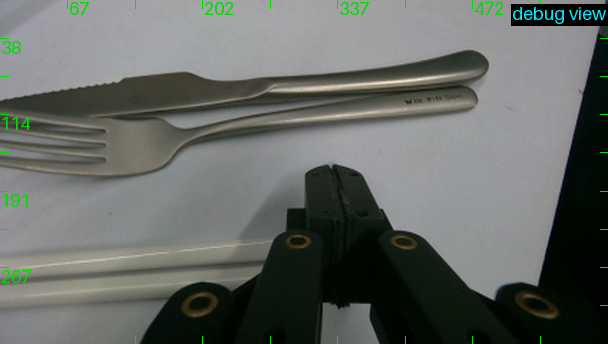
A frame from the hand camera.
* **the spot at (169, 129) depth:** 12 centimetres
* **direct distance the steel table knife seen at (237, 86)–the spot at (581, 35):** 19 centimetres
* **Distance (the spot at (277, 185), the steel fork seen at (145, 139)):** 5 centimetres
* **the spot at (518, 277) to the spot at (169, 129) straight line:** 15 centimetres
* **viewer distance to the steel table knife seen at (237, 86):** 13 centimetres
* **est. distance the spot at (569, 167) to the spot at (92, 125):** 21 centimetres
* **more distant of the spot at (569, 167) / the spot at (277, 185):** the spot at (569, 167)
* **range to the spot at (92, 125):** 12 centimetres
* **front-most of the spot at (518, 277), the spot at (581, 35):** the spot at (518, 277)
